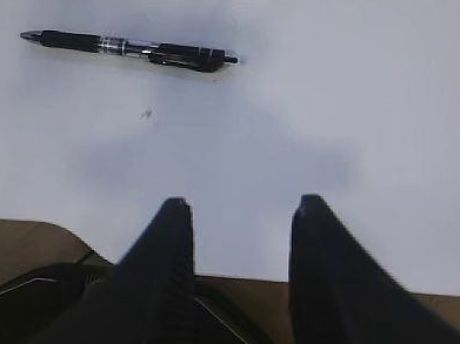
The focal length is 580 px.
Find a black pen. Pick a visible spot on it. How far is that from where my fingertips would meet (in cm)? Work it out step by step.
Where the fingertips would meet: at (237, 213), depth: about 12.1 cm
Black pen: at (198, 59), depth: about 37.3 cm
Forward = object depth - fingertip depth = 37.3 - 12.1 = 25.2 cm
Right of the fingertips: about -2.8 cm
Down from the fingertips: about -4.7 cm
Straight-line distance = sqrt(forward^2 + right^2 + down^2) = sqrt(25.2^2 + (-2.8)^2 + (-4.7)^2) = 25.8 cm
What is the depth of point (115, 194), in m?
0.364
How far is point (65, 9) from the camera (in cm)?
39.8
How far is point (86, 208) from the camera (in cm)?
36.3
